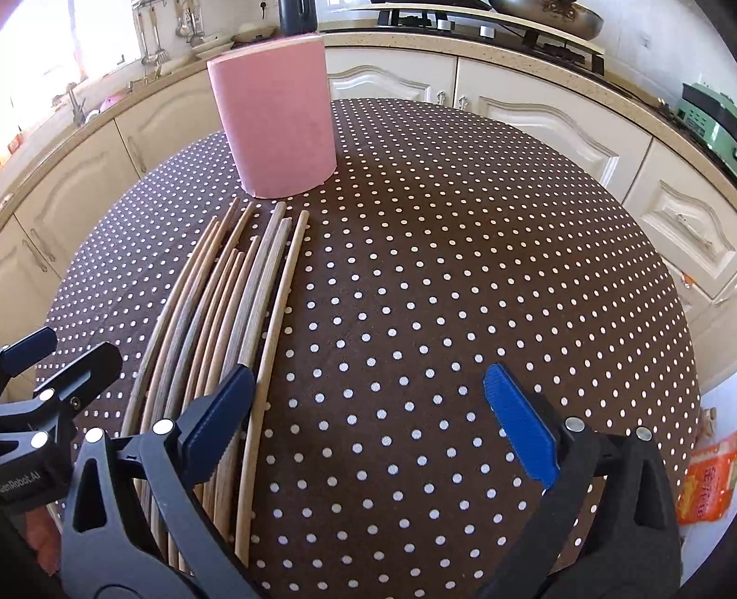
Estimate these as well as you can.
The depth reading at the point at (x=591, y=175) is 398 mm.
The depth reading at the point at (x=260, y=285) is 144 mm.
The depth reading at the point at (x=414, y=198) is 189 mm.
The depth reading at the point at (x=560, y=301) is 137 mm.
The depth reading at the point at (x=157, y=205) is 208 mm.
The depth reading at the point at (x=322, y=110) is 165 mm.
